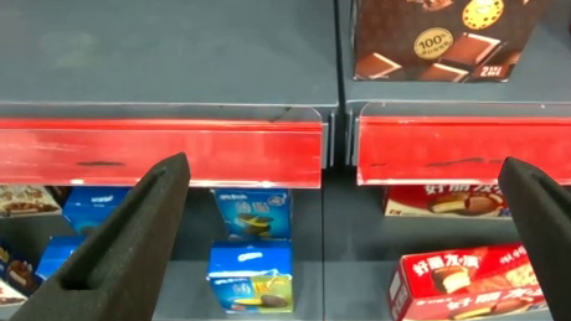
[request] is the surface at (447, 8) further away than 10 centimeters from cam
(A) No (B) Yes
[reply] B
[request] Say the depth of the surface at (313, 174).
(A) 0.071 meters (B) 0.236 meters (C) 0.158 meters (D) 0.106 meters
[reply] B
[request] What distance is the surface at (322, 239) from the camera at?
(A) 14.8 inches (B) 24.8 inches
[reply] B
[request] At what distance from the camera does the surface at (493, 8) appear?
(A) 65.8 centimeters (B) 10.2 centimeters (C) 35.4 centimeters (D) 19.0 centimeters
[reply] D
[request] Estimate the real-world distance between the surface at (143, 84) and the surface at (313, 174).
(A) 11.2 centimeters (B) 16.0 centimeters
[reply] A
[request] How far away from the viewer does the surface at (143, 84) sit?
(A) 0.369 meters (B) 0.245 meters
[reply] B
